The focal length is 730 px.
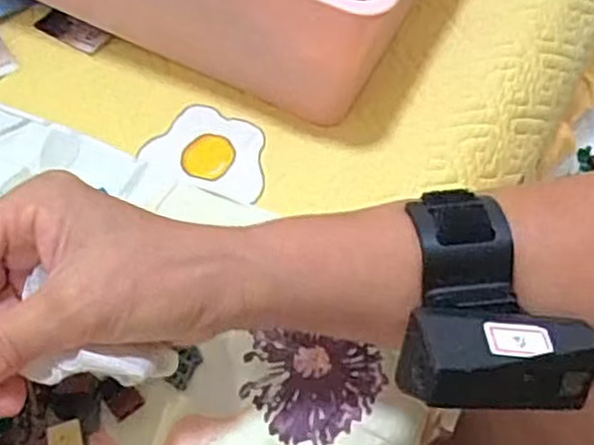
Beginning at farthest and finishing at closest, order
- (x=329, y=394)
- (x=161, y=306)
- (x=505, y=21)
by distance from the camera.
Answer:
(x=505, y=21)
(x=329, y=394)
(x=161, y=306)

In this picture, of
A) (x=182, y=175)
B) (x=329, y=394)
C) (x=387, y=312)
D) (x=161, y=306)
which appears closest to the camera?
(x=161, y=306)

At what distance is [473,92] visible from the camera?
482mm

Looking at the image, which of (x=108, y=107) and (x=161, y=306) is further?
(x=108, y=107)

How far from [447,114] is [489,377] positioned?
243mm

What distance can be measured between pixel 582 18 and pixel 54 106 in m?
0.40

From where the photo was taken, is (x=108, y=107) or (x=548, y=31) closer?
(x=108, y=107)

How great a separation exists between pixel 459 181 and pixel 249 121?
0.13 meters

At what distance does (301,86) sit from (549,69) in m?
0.20

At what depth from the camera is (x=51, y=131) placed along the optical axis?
443mm

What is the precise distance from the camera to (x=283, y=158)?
0.44 metres

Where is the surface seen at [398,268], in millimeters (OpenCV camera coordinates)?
(39, 18, 289)

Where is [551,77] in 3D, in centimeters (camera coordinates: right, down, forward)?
(17.7, -10.2, 53.0)

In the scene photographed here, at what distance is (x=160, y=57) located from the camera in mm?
484

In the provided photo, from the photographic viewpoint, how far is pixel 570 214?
0.30m

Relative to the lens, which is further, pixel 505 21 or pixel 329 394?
pixel 505 21

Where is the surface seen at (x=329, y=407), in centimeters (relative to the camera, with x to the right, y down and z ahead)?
(1.5, 8.9, 35.3)

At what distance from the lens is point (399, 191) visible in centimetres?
43.3

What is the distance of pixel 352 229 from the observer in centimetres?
29.5

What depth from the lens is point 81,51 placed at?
1.610 feet

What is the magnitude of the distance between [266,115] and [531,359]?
0.822 feet

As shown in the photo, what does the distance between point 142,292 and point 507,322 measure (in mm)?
134

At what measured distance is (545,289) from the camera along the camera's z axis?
0.30 metres
